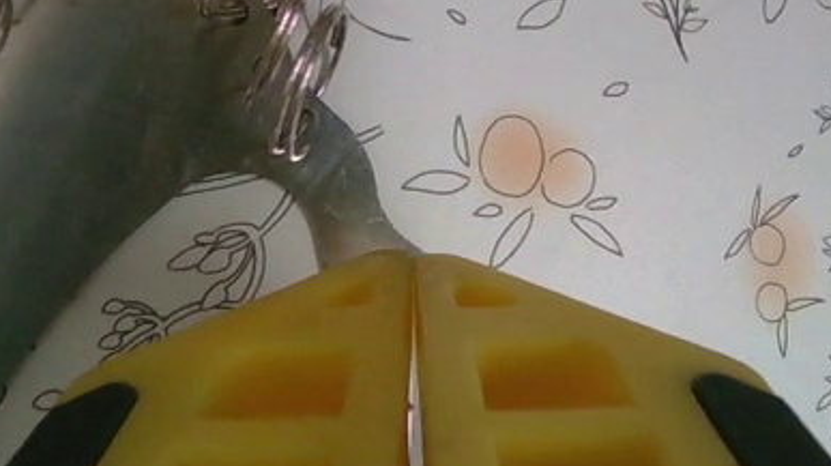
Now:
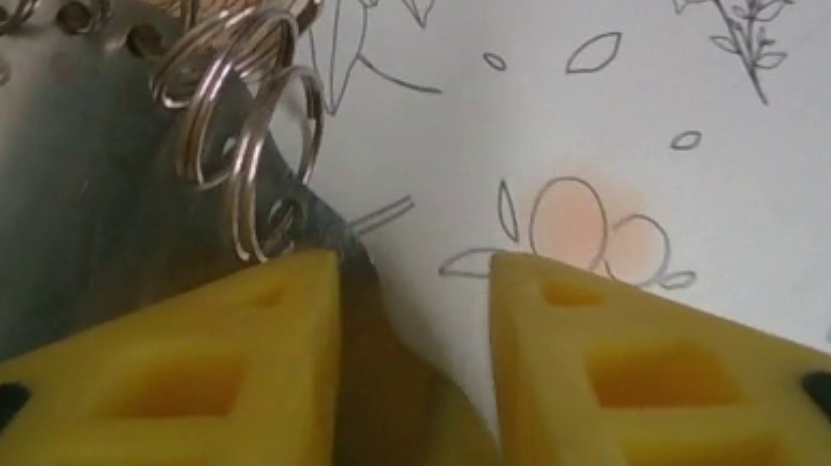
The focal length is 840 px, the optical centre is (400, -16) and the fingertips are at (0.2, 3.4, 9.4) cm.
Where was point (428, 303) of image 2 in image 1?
[392, 212]
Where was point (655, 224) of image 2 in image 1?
[586, 157]
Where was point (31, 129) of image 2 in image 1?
[98, 41]
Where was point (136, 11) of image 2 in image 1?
out of view
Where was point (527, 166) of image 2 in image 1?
[479, 104]
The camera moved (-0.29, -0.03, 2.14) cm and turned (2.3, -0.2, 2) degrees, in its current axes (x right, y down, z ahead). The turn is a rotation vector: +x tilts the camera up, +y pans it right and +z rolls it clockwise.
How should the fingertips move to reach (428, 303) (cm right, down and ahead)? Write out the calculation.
Same point in image 1: (392, 212)
Lens distortion: small
With the camera's turn undone = (392, 212) rotated by (-2.3, 0.2, -2) degrees = (404, 249)
Shift in y = 249 − 303 = -54 px
Pixels from centre = 249 − (-16) = 265 px
Depth = (focal length × move down − pixels from centre × move ahead) / shift = (840 × (-0.03) − 265 × 2.14) / (-54) = (-25.2 − 567.1) / (-54) = -592.3 / (-54) = 11.0 cm
Right of the camera = (x − centre x) × depth / focal length = (428 − 400) × 11.0 / 840 = 0.4 cm
Down from the camera = (y − centre y) × depth / focal length = (303 − (-16)) × 11.0 / 840 = 4.2 cm
Offset = (right, down, depth) − fingertips = (0.4, 4.2, 11.0) − (0.2, 3.4, 9.4) = (0.2, 0.8, 1.6) cm
Between the fingers? maybe
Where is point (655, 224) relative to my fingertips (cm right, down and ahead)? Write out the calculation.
Same point in image 1: (586, 157)
Lens distortion: small
With the camera's turn undone = (586, 157) rotated by (-2.3, 0.2, -2) degrees = (597, 186)
Shift in x = 597 − 655 = -58 px
Pixels from centre = 597 − 400 = 197 px
Depth = (focal length × move right − pixels from centre × move ahead) / shift = (840 × (-0.29) − 197 × 2.14) / (-58) = (-243.6 − 421.58) / (-58) = -665.18 / (-58) = 11.5 cm
Right of the camera = (x − centre x) × depth / focal length = (655 − 400) × 11.5 / 840 = 3.5 cm
Down from the camera = (y − centre y) × depth / focal length = (224 − (-16)) × 11.5 / 840 = 3.3 cm
Offset = (right, down, depth) − fingertips = (3.5, 3.3, 11.5) − (0.2, 3.4, 9.4) = (3.3, -0.1, 2.1) cm
Between the fingers? no
